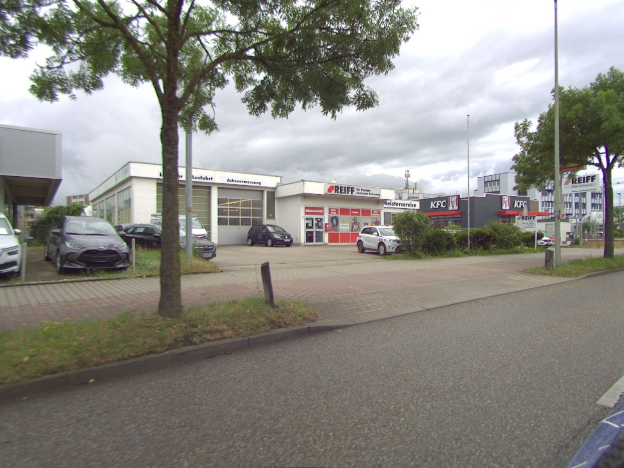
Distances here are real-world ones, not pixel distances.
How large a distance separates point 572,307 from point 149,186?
957 inches

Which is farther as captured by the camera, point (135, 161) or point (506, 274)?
point (135, 161)

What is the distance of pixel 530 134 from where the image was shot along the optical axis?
1795 cm

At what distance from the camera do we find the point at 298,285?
31.1 ft

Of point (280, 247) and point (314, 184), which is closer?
point (280, 247)

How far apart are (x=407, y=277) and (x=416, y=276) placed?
1.46 feet

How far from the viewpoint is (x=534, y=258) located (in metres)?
19.9

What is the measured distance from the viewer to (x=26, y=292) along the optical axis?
7.81 meters

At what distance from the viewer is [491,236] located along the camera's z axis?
24.3 metres

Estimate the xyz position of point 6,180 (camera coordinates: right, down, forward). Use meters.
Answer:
(-12.03, -2.03, 14.99)

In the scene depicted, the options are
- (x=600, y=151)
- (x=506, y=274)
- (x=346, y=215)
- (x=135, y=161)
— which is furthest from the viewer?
(x=346, y=215)

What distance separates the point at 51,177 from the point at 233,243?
1733 centimetres

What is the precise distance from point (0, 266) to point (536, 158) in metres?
20.9

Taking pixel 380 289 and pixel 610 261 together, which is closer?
pixel 380 289

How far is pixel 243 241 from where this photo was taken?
98.9 ft

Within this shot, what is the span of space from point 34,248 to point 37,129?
564cm

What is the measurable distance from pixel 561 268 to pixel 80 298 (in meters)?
15.0

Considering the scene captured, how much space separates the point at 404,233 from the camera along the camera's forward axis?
1910 cm

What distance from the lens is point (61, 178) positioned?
1293 centimetres

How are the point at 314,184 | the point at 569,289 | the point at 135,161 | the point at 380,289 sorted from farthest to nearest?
the point at 314,184
the point at 135,161
the point at 569,289
the point at 380,289

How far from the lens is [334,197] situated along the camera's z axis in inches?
1223

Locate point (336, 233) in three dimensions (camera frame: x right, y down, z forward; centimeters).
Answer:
(197, -4, 3123)

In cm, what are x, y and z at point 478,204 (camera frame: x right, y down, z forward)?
(2181, -373, 5114)
